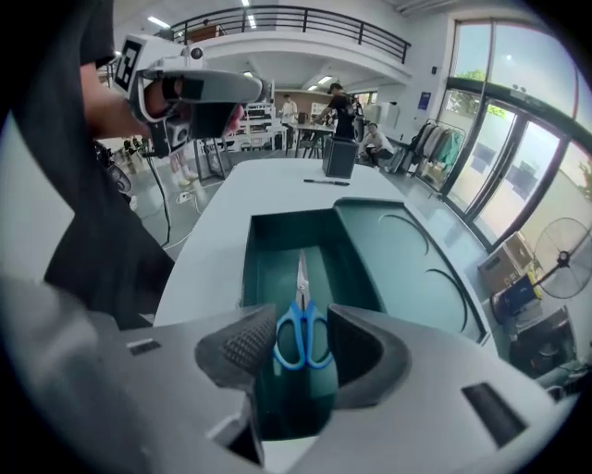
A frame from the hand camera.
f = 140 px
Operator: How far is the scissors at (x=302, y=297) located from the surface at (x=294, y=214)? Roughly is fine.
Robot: 12 cm.
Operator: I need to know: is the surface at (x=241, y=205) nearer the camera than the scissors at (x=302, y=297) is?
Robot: No.
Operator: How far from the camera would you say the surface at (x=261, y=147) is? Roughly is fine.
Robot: 314 cm.
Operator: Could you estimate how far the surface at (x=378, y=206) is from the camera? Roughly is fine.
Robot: 23 cm.
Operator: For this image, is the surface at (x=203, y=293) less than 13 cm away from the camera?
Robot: No.
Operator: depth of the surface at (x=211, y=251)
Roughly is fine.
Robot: 23 cm.
